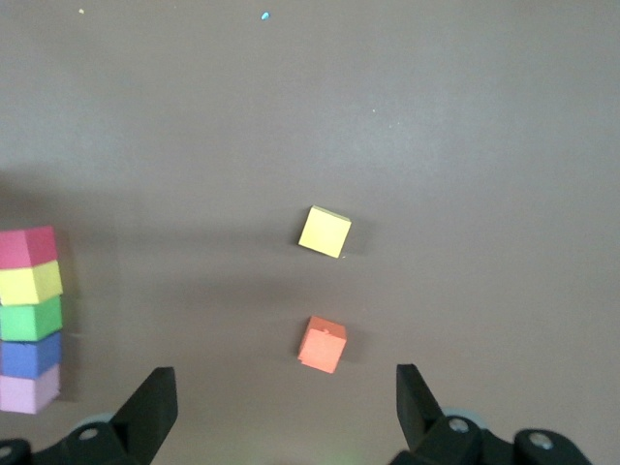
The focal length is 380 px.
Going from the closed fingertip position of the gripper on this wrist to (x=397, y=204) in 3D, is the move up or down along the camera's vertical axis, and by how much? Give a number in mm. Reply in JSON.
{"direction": "up", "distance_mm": 107}

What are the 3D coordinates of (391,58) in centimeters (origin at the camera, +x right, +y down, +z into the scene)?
(12.2, -27.0, 57.3)

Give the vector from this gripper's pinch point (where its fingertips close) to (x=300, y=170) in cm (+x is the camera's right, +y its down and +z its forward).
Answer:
(-0.8, -16.3, 44.1)

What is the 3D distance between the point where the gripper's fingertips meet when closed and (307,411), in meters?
0.57

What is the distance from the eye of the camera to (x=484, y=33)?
0.56 m

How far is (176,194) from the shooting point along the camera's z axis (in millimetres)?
620

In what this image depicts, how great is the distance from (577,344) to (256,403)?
567 millimetres

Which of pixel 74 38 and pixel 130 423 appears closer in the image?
pixel 130 423

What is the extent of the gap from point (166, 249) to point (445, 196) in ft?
1.55

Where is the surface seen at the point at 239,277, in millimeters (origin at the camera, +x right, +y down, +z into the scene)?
(-123, 74, 637)

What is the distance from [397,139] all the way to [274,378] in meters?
0.46

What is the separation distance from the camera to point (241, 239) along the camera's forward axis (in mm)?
627

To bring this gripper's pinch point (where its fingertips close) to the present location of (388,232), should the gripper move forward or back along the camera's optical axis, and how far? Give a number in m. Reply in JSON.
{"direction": "forward", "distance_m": 0.451}

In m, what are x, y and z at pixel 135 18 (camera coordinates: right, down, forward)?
(-0.277, -0.336, 0.580)

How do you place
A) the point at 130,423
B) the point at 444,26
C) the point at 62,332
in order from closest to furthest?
the point at 130,423 < the point at 444,26 < the point at 62,332

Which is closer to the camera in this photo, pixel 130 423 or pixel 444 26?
pixel 130 423

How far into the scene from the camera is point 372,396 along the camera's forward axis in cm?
66.2

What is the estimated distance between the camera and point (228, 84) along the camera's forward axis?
23.20 inches

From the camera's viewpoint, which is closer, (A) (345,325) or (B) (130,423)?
(B) (130,423)

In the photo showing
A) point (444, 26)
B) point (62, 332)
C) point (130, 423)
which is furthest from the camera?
point (62, 332)

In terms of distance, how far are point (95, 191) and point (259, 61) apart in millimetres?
346

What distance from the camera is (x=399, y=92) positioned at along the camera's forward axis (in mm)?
580

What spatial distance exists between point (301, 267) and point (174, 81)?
0.36 metres

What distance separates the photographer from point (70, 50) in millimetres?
591

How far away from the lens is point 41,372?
2.047 ft

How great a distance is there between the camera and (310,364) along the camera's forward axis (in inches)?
23.42

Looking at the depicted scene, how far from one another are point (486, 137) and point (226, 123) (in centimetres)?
41.3
